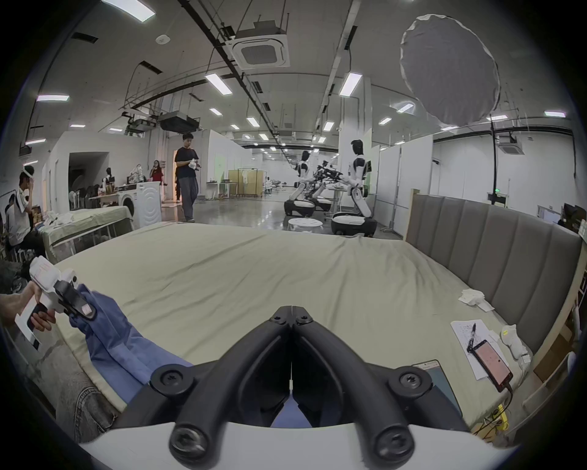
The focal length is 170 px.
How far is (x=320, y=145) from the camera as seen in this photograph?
7.660 metres

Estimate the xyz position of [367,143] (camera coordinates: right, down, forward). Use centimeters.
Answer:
(165.4, -204.7, 333.2)

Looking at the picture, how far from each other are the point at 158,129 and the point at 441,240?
30.252ft

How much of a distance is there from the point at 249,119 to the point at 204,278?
769.9 cm

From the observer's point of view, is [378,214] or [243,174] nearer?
[378,214]

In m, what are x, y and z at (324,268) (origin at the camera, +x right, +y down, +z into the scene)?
(0.119, 0.129, 0.654)

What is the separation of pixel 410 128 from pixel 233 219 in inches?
367.79

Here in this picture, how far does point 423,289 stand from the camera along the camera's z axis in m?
0.492

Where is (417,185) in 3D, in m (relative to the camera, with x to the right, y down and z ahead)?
(1.984, -0.798, 2.250)

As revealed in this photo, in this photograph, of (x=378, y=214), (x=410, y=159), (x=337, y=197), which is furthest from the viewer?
(x=337, y=197)

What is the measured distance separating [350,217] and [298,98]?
680.0 cm

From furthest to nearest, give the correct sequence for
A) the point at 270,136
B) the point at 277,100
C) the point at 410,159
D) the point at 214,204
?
the point at 270,136
the point at 277,100
the point at 214,204
the point at 410,159

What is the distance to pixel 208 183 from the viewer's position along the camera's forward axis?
6458mm

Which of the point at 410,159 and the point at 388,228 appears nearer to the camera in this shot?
the point at 410,159

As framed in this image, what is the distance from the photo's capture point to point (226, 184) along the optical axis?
7277 mm

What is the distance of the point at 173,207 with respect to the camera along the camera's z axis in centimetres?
512.5

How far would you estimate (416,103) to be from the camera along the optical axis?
15.217 feet

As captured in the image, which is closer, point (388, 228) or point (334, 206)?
point (388, 228)

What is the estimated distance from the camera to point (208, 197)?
6.638m

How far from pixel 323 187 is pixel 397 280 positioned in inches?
181.23

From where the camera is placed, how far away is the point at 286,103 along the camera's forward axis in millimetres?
6677

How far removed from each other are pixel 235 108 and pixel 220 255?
29.547 ft

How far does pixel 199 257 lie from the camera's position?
2.142ft
